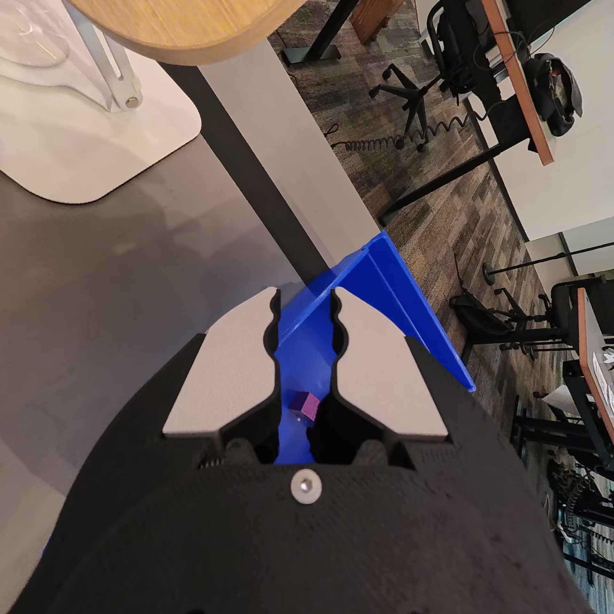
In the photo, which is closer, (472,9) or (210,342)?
(210,342)

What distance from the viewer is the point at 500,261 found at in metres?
3.045

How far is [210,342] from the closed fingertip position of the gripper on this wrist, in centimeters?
6.7

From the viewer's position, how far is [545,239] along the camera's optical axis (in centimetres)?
376.7

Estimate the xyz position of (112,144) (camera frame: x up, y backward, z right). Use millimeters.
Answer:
(133, -209, -159)

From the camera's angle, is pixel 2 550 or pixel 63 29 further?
pixel 63 29

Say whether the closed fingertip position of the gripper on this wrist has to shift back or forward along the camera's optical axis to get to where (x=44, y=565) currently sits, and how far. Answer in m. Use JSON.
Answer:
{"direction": "back", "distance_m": 0.101}

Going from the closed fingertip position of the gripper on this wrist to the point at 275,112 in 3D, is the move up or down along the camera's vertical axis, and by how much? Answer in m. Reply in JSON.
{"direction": "up", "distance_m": 0.239}

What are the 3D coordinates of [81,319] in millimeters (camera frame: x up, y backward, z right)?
(-9, -181, -159)

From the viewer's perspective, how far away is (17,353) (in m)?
0.160

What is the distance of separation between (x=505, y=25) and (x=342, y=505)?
1.457m

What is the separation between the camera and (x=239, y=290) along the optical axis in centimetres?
25.6

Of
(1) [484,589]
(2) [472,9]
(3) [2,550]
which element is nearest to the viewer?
(1) [484,589]

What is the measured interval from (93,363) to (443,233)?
2.564 metres

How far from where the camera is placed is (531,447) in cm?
257.9

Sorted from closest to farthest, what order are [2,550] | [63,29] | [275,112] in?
[2,550] → [63,29] → [275,112]

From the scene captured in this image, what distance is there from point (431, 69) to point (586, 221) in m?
2.697

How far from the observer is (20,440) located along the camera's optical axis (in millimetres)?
155

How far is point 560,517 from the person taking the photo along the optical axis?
255.3 cm

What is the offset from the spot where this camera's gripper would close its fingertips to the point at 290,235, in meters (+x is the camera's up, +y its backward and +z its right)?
(0.077, -0.163, -0.020)

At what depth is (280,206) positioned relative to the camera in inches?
12.07

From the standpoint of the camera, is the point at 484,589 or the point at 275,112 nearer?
the point at 484,589

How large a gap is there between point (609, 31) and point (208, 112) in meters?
4.271

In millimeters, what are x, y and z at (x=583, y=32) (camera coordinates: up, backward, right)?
(2611, -2450, 2630)

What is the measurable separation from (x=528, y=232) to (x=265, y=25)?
193.15 inches

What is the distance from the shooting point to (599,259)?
4.335 meters

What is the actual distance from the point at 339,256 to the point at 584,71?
165.50 inches
